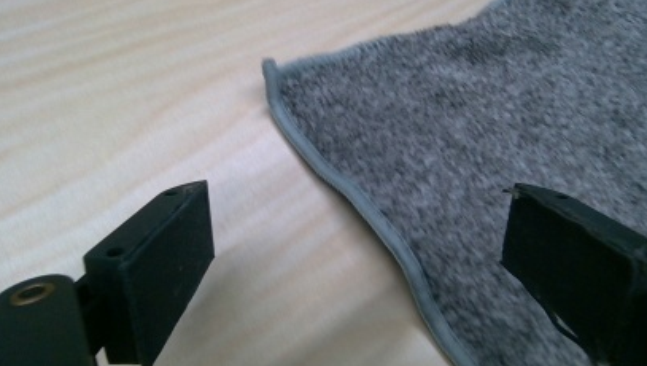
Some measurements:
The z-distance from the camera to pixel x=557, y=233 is 7.5 cm.
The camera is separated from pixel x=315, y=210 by 12.5 cm.
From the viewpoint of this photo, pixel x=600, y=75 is 18.3 cm away.
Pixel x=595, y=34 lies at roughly 19.8 cm from the camera.
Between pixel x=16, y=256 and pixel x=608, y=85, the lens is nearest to pixel x=16, y=256.
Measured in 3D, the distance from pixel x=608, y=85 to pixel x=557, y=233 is 15.8 cm.
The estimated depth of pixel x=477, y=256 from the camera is 11.7 cm.
